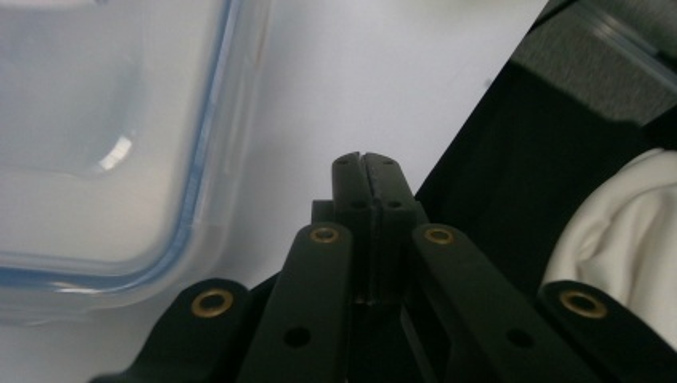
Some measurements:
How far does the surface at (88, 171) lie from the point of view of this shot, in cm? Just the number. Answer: 14.6
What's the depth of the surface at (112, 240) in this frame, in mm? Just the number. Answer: 140
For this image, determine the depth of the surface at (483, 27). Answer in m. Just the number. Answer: 0.200
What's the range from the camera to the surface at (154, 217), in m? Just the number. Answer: 0.145
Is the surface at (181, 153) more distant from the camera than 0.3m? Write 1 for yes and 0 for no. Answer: 0
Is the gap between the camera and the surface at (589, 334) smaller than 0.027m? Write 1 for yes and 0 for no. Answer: 0
